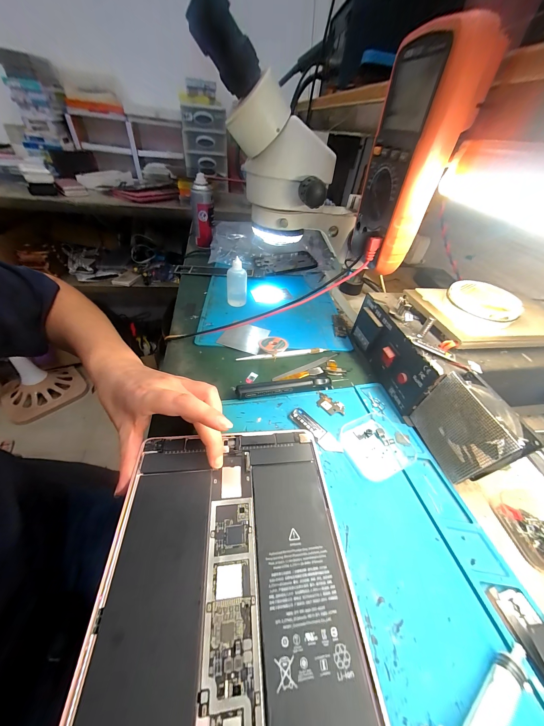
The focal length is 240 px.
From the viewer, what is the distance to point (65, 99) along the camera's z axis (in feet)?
2.73

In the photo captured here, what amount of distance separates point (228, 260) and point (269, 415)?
0.43 metres

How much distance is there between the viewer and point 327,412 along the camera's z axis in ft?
0.96

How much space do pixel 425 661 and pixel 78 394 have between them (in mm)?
1394

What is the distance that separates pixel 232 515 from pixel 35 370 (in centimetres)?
132.3

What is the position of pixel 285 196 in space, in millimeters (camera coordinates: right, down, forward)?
(18, -226, 327)

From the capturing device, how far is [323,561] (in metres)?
0.19

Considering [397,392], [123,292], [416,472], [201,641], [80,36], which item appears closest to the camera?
[201,641]

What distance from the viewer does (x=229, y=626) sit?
15.7 cm

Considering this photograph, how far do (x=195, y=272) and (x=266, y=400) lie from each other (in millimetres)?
367

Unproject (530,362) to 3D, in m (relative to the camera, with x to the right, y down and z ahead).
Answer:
(0.285, 0.000, 0.264)

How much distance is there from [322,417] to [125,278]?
980 mm

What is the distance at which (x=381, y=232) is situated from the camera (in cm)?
26.1

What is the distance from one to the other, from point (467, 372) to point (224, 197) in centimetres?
106.8

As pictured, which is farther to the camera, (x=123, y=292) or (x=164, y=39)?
(x=123, y=292)

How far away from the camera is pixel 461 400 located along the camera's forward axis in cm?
22.9

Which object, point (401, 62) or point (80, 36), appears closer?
point (401, 62)

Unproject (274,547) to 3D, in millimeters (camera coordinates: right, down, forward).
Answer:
(2, 145, 189)

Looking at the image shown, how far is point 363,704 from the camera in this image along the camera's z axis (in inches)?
5.50

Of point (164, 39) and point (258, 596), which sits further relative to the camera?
point (164, 39)

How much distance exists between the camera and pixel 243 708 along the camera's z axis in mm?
135

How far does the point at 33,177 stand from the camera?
70.1 centimetres

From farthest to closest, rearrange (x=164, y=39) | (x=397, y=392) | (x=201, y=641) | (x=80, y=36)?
1. (x=80, y=36)
2. (x=164, y=39)
3. (x=397, y=392)
4. (x=201, y=641)
